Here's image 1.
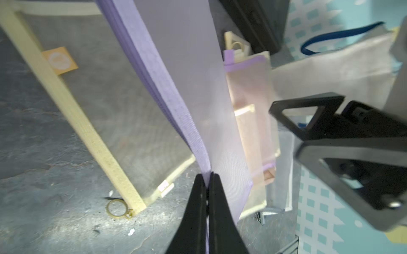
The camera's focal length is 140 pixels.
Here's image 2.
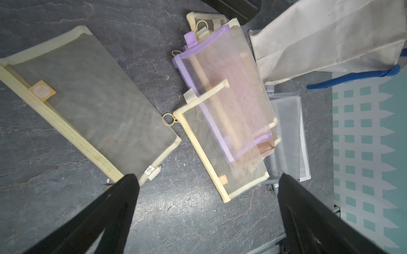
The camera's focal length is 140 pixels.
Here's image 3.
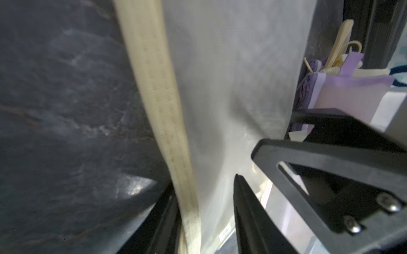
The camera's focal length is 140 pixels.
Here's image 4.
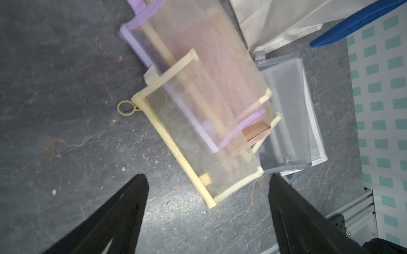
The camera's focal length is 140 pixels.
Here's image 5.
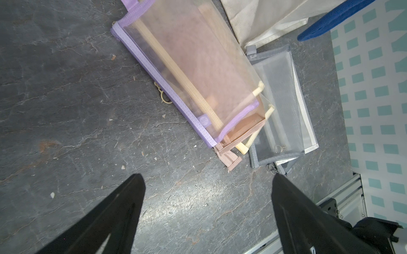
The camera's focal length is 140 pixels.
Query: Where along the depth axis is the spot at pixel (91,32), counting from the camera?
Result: 21.0 cm.
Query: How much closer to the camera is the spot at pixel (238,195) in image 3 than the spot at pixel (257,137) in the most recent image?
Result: 24.3 cm.
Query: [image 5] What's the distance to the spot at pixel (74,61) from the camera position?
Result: 19.9 cm.
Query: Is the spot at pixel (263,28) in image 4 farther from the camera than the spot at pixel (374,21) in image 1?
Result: Nope.
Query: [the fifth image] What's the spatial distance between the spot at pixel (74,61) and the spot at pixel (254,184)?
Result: 37.7 cm.
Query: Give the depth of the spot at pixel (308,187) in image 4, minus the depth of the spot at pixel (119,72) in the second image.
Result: 13.9 cm.
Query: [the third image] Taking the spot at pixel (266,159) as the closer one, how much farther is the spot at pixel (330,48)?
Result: 12.5 cm.
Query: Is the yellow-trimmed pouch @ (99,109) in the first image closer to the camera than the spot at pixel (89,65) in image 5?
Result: Yep.
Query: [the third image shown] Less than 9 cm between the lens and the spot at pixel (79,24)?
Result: Yep.
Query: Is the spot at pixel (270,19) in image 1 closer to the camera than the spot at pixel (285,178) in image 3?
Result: Nope.
